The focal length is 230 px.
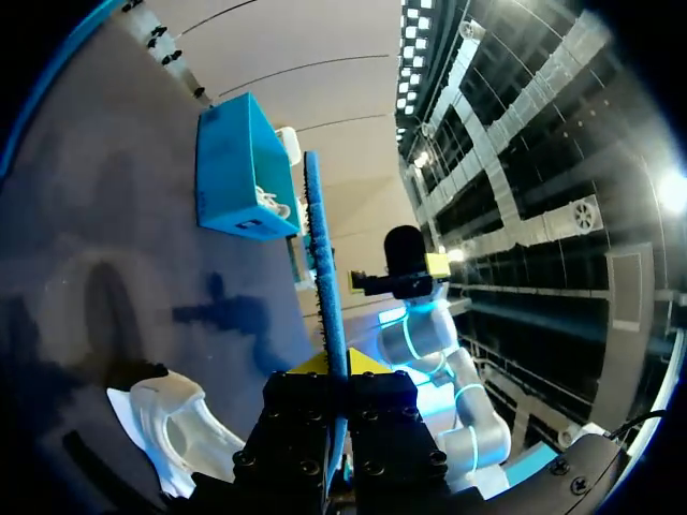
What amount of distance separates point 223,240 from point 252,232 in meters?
0.10

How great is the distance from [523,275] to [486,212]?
1.80m

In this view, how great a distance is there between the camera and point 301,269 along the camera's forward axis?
1801 mm

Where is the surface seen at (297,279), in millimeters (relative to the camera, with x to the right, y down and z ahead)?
(-350, 134, 1794)

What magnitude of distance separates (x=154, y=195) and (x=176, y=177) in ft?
0.26

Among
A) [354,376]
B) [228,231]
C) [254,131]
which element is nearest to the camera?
[354,376]

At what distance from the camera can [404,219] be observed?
99.08 inches

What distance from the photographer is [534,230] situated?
10.917 feet

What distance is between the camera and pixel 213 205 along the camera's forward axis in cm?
38.1

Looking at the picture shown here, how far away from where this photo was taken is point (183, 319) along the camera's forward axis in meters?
0.29

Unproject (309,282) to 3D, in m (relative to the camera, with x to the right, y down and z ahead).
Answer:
(-0.256, 0.160, 1.810)

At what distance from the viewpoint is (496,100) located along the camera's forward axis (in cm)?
297.8

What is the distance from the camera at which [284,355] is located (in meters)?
0.70

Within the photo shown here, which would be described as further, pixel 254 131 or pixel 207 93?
pixel 207 93

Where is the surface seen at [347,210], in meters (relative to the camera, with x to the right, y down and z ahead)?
(0.066, -0.608, 2.609)

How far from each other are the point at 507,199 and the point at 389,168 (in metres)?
3.25

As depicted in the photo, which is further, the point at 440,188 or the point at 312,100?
the point at 440,188

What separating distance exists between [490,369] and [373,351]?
5658 mm

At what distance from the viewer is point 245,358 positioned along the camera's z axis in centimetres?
45.0

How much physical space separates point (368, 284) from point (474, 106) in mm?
5820

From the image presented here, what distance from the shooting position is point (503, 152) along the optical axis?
11.597 ft

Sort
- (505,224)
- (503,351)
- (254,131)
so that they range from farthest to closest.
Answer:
1. (503,351)
2. (505,224)
3. (254,131)

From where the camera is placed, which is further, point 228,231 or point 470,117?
point 470,117
